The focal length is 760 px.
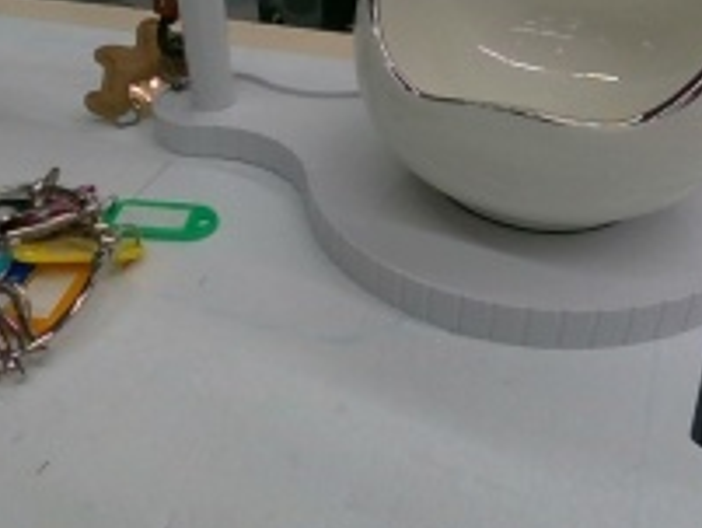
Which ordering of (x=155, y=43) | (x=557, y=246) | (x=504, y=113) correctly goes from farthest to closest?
(x=155, y=43) → (x=557, y=246) → (x=504, y=113)

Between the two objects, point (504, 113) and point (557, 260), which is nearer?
point (504, 113)

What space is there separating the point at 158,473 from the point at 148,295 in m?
0.076

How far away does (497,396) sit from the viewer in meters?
0.227

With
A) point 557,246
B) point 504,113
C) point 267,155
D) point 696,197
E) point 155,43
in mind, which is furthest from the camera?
point 155,43

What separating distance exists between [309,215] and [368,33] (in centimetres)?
7.6

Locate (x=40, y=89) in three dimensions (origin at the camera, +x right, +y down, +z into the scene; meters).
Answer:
(-0.168, -0.094, 0.392)

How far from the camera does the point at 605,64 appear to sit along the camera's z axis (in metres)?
0.298

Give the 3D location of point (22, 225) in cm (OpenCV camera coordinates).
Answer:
(-12.0, -1.4, 26.6)

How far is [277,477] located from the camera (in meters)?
0.203

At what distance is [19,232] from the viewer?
0.859ft

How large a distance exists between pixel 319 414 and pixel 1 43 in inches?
13.83

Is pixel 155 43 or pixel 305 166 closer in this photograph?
pixel 305 166

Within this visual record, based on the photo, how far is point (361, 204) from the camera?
0.277 metres

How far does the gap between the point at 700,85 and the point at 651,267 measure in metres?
0.065

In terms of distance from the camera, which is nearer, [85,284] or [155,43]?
[85,284]

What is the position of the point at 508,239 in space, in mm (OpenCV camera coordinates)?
(51, -8, 262)

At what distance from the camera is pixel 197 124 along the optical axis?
330 millimetres

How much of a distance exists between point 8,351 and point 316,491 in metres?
0.107

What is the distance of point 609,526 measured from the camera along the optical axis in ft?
0.640

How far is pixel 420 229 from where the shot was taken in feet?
0.873

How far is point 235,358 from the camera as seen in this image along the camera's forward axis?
237mm

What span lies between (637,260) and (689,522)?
88 millimetres
